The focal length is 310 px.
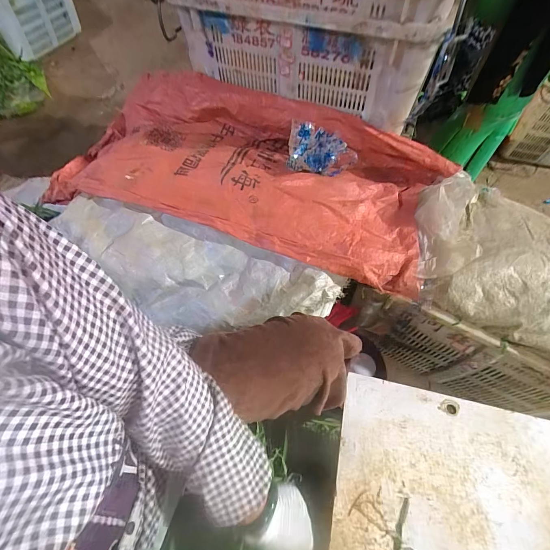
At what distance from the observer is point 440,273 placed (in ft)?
2.15

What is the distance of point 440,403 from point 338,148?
601mm

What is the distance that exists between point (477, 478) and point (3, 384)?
0.69 m

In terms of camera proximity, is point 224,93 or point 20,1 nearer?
point 224,93

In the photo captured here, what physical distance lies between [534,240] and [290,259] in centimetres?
56.5

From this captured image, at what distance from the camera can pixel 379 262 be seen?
0.64m

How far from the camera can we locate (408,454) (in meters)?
0.56

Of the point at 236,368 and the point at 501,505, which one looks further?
the point at 501,505

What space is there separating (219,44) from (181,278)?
540 millimetres

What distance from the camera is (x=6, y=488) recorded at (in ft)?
0.61

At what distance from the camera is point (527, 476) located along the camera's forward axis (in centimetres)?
54.8

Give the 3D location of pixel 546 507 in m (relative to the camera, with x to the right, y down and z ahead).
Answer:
(0.460, 0.393, 0.524)

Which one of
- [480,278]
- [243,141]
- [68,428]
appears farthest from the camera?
[243,141]

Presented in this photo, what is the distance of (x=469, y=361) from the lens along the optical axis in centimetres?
74.4

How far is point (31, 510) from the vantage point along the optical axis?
205 millimetres

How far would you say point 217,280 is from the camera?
26.14 inches

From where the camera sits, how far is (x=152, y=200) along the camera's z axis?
2.213 ft

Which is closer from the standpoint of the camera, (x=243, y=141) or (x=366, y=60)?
(x=366, y=60)

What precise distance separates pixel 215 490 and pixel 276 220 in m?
0.49

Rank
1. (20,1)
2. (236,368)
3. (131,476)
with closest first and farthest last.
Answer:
(131,476) < (236,368) < (20,1)

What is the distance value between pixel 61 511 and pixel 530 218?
1.01m

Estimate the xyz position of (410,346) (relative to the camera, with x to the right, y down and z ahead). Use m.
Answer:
(0.367, 0.193, 0.839)

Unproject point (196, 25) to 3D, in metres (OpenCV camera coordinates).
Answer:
(-0.176, -0.562, 0.698)
